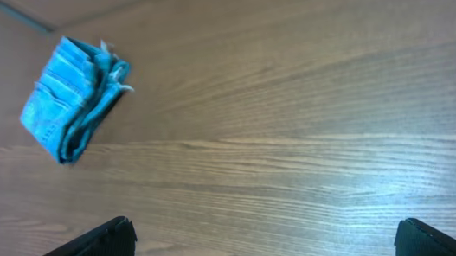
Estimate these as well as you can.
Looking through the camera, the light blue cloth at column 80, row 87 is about 0.587 metres away.
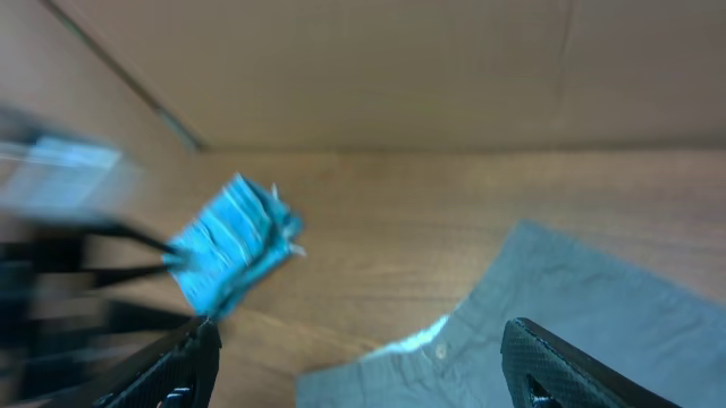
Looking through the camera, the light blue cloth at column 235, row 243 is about 0.674 metres away.
